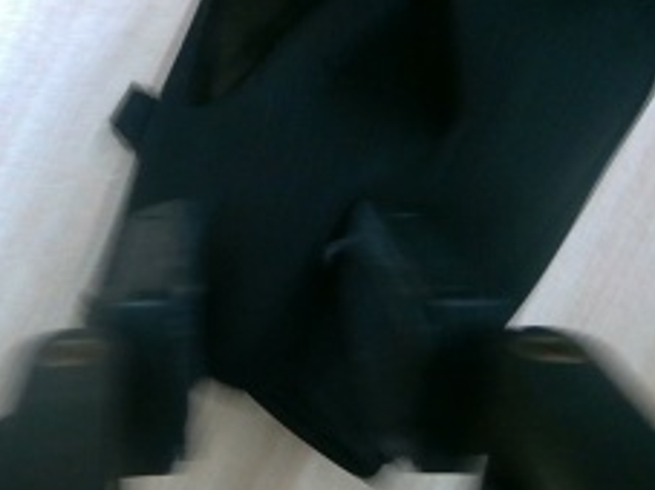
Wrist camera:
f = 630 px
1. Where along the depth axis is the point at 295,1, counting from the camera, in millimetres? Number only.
121
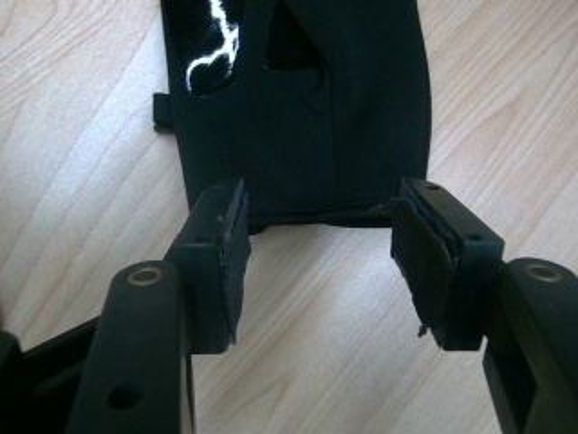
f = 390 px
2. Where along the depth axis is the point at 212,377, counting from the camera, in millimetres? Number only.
135
